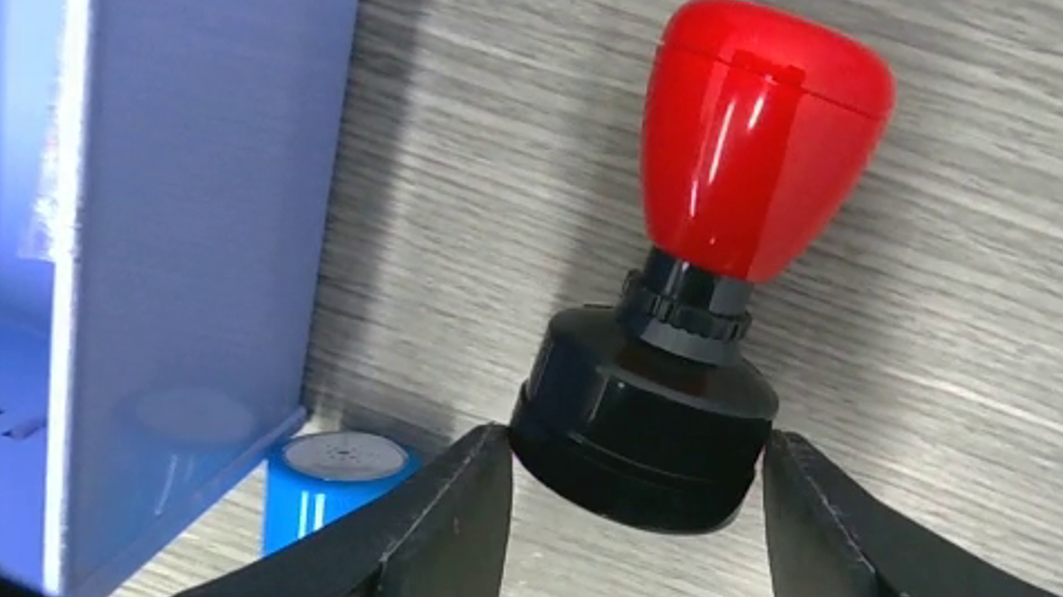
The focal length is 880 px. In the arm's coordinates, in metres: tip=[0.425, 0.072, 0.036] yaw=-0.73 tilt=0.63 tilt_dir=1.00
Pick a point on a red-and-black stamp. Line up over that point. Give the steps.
Red-and-black stamp: pixel (759, 146)
Going straight down, the gripper lands at: (633, 451)
Gap right in the picture ≈ 0.020 m
Gap up in the picture ≈ 0.051 m
Picture right, in the arm's axes = (cos(yaw), sin(yaw)) = (cos(-0.73), sin(-0.73)) = (0.745, -0.667)
Picture up, in the arm's axes = (-sin(yaw), cos(yaw)) = (0.667, 0.745)
Move = gap right * picture right + gap up * picture up = 0.020 * (0.745, -0.667) + 0.051 * (0.667, 0.745) = (0.049, 0.025) m
Goal = tip + move = (0.425, 0.072) + (0.049, 0.025) = (0.474, 0.097) m
Distance to move = sqrt(0.049^2 + 0.025^2) = 0.055 m
Lined up before the move (within 0.02 m)? 0.055 >= 0.02, so no
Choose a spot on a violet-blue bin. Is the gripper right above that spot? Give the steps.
Violet-blue bin: pixel (202, 103)
Going straight down, the gripper lands at: (633, 451)
Gap right in the picture ≈ -0.051 m
Gap up in the picture ≈ 0.056 m
Picture right, in the arm's axes = (cos(yaw), sin(yaw)) = (cos(-0.73), sin(-0.73)) = (0.745, -0.667)
Picture up, in the arm's axes = (-sin(yaw), cos(yaw)) = (0.667, 0.745)
Move = gap right * picture right + gap up * picture up = -0.051 * (0.745, -0.667) + 0.056 * (0.667, 0.745) = (-0.001, 0.076) m
Goal = tip + move = (0.425, 0.072) + (-0.001, 0.076) = (0.424, 0.148) m
Distance to move = sqrt((-0.001)^2 + 0.076^2) = 0.076 m
Lined up (within 0.02 m)? 0.076 >= 0.02, so no
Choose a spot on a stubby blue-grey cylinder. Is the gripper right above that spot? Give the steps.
Stubby blue-grey cylinder: pixel (330, 484)
Going straight down, the gripper lands at: (633, 451)
Gap right in the picture ≈ -0.051 m
Gap up in the picture ≈ -0.006 m
Picture right, in the arm's axes = (cos(yaw), sin(yaw)) = (cos(-0.73), sin(-0.73)) = (0.745, -0.667)
Picture up, in the arm's axes = (-sin(yaw), cos(yaw)) = (0.667, 0.745)
Move = gap right * picture right + gap up * picture up = -0.051 * (0.745, -0.667) + (-0.006) * (0.667, 0.745) = (-0.042, 0.030) m
Goal = tip + move = (0.425, 0.072) + (-0.042, 0.030) = (0.383, 0.102) m
Distance to move = sqrt((-0.042)^2 + 0.030^2) = 0.052 m
Lined up (within 0.02 m)? 0.052 >= 0.02, so no
